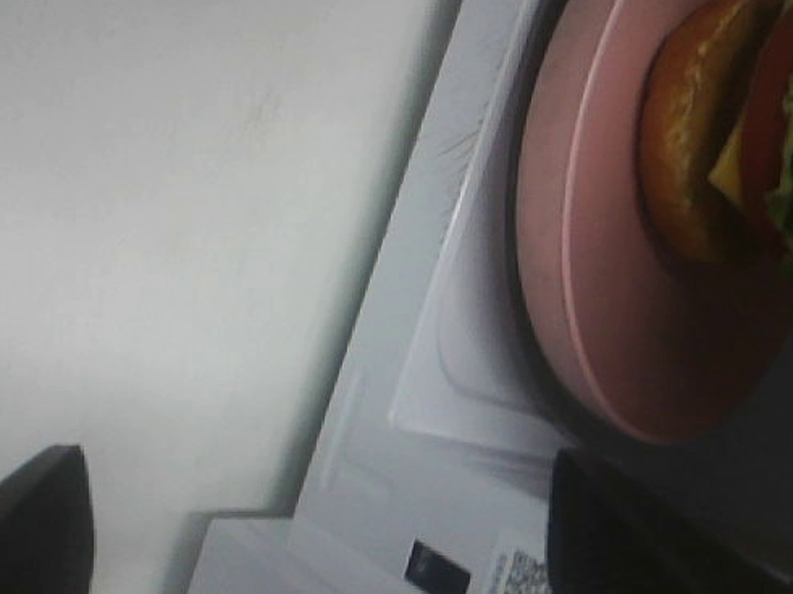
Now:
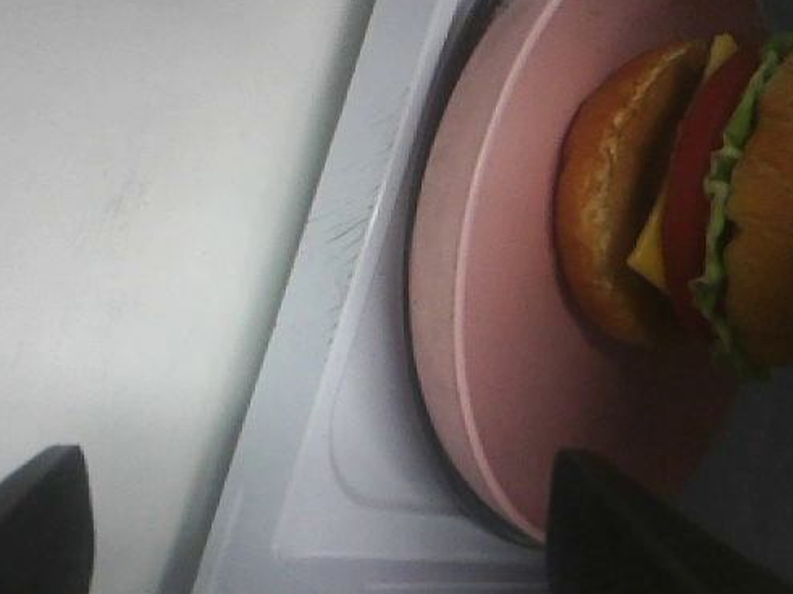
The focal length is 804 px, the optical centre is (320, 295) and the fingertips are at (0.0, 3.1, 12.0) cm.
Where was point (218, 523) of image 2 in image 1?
[335, 403]
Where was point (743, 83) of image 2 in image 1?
out of view
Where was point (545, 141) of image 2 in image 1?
[636, 67]
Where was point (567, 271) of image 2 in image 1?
[647, 193]
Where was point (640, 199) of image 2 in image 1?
[720, 122]
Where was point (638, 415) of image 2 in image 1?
[703, 336]
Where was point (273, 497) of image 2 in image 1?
[390, 373]
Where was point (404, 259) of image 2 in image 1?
[510, 167]
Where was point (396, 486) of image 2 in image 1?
[489, 383]
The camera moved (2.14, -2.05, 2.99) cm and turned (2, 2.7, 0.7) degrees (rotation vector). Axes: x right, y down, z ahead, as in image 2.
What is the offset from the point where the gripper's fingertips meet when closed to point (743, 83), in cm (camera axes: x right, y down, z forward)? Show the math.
Same point in image 1: out of view, so can't triangulate
Depth by eye: about 24.4 cm
Right of the camera = (x - centre x) * depth / focal length = (743 - 320) * 24.4 / 804 = 12.8 cm
Down from the camera = (y - centre y) * depth / focal length = (83 - 295) * 24.4 / 804 = -6.4 cm
Offset = (right, down, depth) - fingertips = (12.8, -6.4, 24.4) - (0.0, 3.1, 12.0) = (12.8, -9.5, 12.4) cm
Is that point where the fingertips would close? no
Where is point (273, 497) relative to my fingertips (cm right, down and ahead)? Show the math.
Same point in image 1: (390, 373)
Lens distortion: small
Without the rotation = (390, 373) rotated by (-2, -2.7, -0.7) degrees = (353, 401)
Disparity in y = 401 - 497 = -96 px
Pixels from centre = 401 - 295 = 106 px
Depth = (focal length * move down - pixels from centre * move ahead) / disparity = (804 * (-2.05) - 106 * 2.99) / (-96) = (-1648.2 - 316.94) / (-96) = -1965.14 / (-96) = 20.5 cm
Right of the camera = (x - centre x) * depth / focal length = (273 - 320) * 20.5 / 804 = -1.2 cm
Down from the camera = (y - centre y) * depth / focal length = (497 - 295) * 20.5 / 804 = 5.2 cm
Offset = (right, down, depth) - fingertips = (-1.2, 5.2, 20.5) - (0.0, 3.1, 12.0) = (-1.2, 2.1, 8.5) cm
Is that point where the fingertips would close? no
